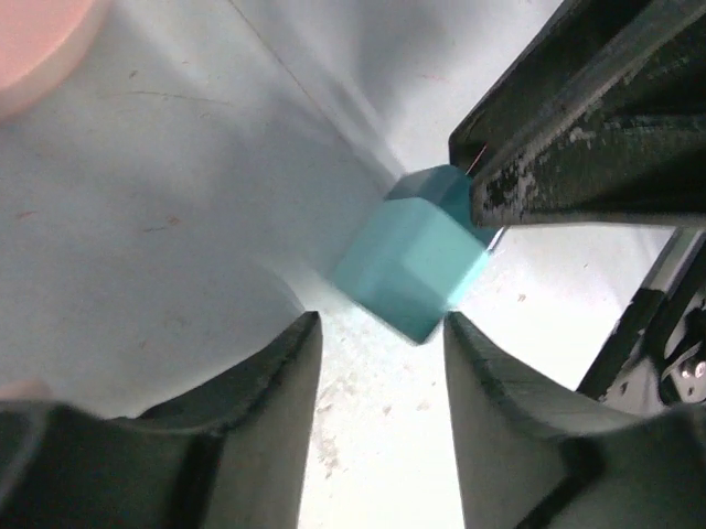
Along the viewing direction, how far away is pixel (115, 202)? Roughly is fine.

Roughly 123 millimeters.

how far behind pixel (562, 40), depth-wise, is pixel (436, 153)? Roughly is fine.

50 millimeters, approximately.

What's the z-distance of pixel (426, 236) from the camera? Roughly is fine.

Depth: 122 millimeters.

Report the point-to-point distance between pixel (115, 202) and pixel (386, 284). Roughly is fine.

Straight line: 71 millimeters.

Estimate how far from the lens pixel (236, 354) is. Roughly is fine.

Approximately 143 millimeters.

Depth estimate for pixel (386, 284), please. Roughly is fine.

That's 120 millimeters.

